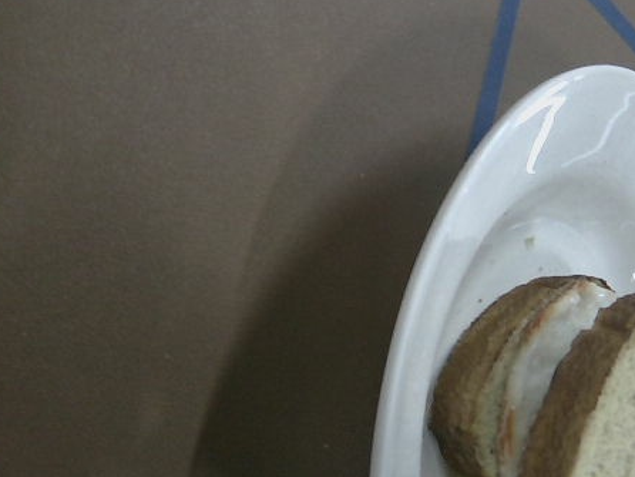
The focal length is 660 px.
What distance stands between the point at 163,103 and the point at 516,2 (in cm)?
14.2

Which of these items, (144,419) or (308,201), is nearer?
(144,419)

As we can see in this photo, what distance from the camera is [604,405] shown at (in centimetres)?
15.5

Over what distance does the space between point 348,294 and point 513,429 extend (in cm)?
5.5

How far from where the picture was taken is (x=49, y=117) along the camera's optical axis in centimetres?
13.3

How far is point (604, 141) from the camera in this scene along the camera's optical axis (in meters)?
0.20

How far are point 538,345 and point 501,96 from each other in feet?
0.29

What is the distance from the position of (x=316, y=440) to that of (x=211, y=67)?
9.9 cm

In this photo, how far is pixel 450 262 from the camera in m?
0.16

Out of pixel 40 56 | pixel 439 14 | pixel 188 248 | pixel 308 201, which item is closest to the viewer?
pixel 40 56

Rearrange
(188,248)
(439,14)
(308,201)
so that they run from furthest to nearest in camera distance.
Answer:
(439,14) > (308,201) > (188,248)

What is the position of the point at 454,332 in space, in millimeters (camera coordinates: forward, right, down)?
(185, 39, 26)

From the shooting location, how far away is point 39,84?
0.13 m

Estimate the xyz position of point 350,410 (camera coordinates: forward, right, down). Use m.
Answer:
(0.184, 0.009, 0.047)

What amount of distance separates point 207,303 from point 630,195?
0.517 feet

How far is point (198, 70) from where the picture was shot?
15.2 cm

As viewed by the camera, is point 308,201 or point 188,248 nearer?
point 188,248

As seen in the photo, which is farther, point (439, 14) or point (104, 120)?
point (439, 14)

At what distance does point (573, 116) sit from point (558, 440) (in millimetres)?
93

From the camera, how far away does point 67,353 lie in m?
0.14

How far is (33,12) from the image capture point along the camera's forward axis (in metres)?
0.13

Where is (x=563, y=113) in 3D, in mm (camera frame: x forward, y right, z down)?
(185, 71, -36)

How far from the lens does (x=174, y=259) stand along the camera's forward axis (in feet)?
0.49
